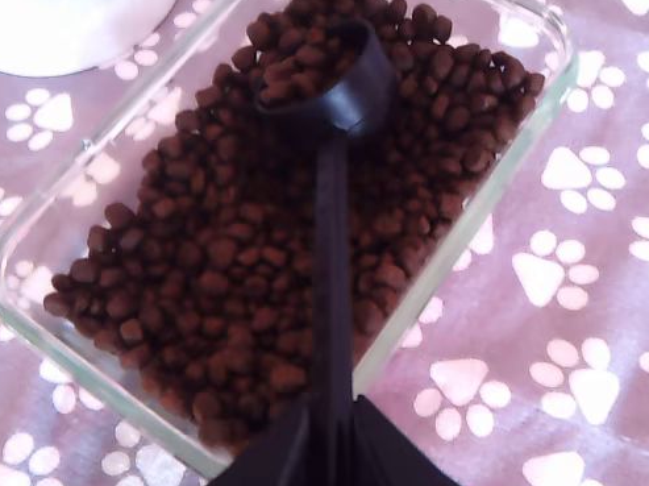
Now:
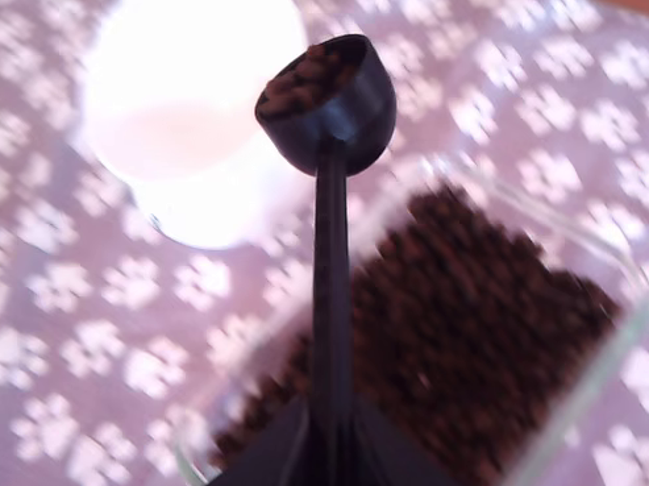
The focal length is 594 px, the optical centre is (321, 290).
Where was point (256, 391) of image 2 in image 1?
[104, 223]
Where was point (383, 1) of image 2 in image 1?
out of view
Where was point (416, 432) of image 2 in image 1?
[309, 250]
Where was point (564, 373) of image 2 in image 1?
[478, 164]
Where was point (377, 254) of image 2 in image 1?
[247, 43]
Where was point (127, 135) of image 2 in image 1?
out of view
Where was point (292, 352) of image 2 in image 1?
[150, 172]
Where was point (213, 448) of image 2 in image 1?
[55, 296]
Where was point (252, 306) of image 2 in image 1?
hidden
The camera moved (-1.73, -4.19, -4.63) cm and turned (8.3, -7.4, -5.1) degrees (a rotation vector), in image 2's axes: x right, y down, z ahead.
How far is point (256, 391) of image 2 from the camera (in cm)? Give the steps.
Match in image 1: (104, 223)
Lens distortion: small
With the camera's turn undone = (104, 223) rotated by (-8.3, 7.4, 5.1) degrees = (191, 295)
Shift in y = 295 - 391 = -96 px
Pixels from centre = 295 - 290 = 5 px
Depth = (focal length × move down - pixels from centre × move ahead) / shift = (594 × (-4.19) - 5 × (-4.63)) / (-96) = (-2488.86 - (-23.15)) / (-96) = -2465.71 / (-96) = 25.7 cm
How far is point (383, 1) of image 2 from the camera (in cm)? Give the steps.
Match in image 1: out of view, so can't triangulate
Depth ≈ 42.8 cm
